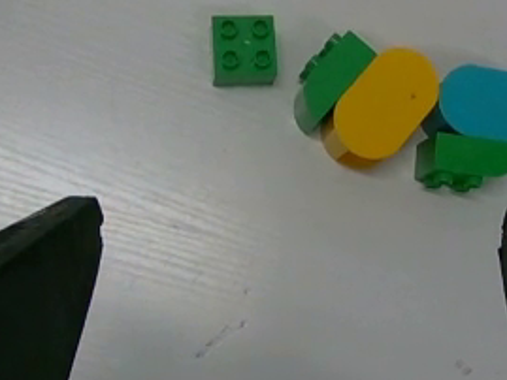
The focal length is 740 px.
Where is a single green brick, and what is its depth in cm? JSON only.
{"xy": [244, 49], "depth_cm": 37.0}
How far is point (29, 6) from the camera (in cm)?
37.0
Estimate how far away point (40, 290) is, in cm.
12.1
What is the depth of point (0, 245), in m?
0.12
